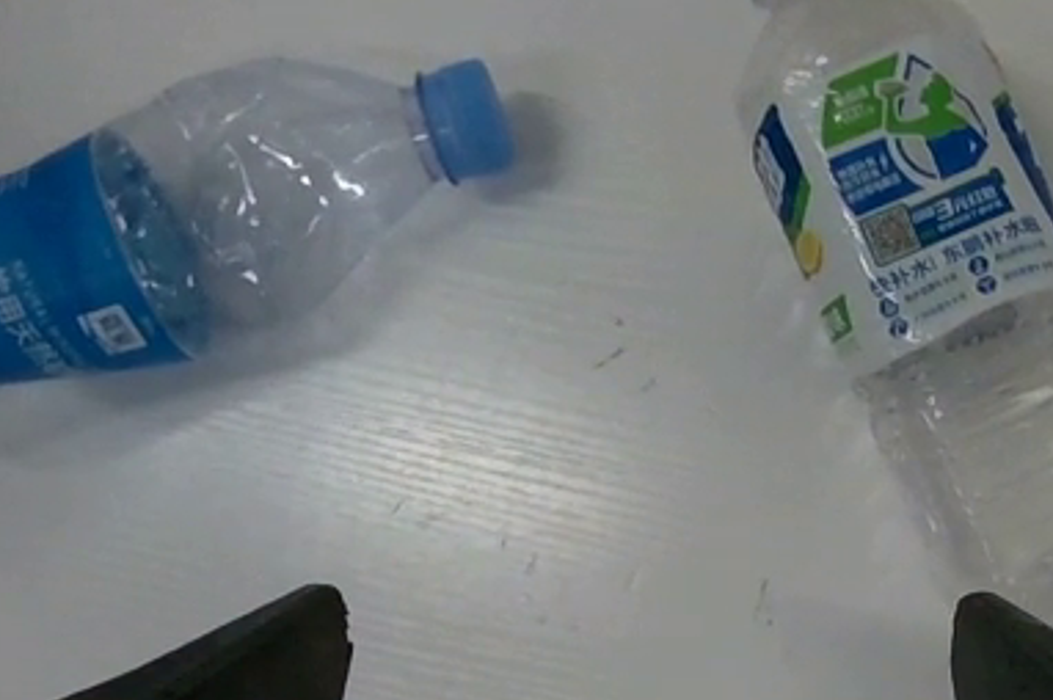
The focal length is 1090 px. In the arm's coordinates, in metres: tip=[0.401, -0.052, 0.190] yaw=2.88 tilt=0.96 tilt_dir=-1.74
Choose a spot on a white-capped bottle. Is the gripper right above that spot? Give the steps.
White-capped bottle: pixel (897, 166)
Going straight down, the gripper lands at: (752, 588)
Offset right in the image ≈ 0.041 m
Offset up in the image ≈ 0.099 m
Image right, in the arm's axes = (cos(yaw), sin(yaw)) = (cos(2.88), sin(2.88)) = (-0.966, 0.259)
Image up, in the arm's axes = (-sin(yaw), cos(yaw)) = (-0.259, -0.966)
Move = offset right * image right + offset up * image up = 0.041 * (-0.966, 0.259) + 0.099 * (-0.259, -0.966) = (-0.065, -0.085) m
Goal = tip + move = (0.401, -0.052) + (-0.065, -0.085) = (0.336, -0.137) m
Length of the move = sqrt((-0.065)^2 + (-0.085)^2) = 0.107 m
Lined up (within 0.02 m)? 0.107 >= 0.02, so no
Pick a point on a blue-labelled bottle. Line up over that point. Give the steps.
Blue-labelled bottle: pixel (199, 221)
Going straight down, the gripper lands at: (752, 588)
Offset right in the image ≈ -0.155 m
Offset up in the image ≈ 0.104 m
Image right, in the arm's axes = (cos(yaw), sin(yaw)) = (cos(2.88), sin(2.88)) = (-0.966, 0.259)
Image up, in the arm's axes = (-sin(yaw), cos(yaw)) = (-0.259, -0.966)
Move = offset right * image right + offset up * image up = -0.155 * (-0.966, 0.259) + 0.104 * (-0.259, -0.966) = (0.123, -0.141) m
Goal = tip + move = (0.401, -0.052) + (0.123, -0.141) = (0.524, -0.193) m
Length of the move = sqrt(0.123^2 + (-0.141)^2) = 0.187 m
Lined up before the move (within 0.02 m)? 0.187 >= 0.02, so no
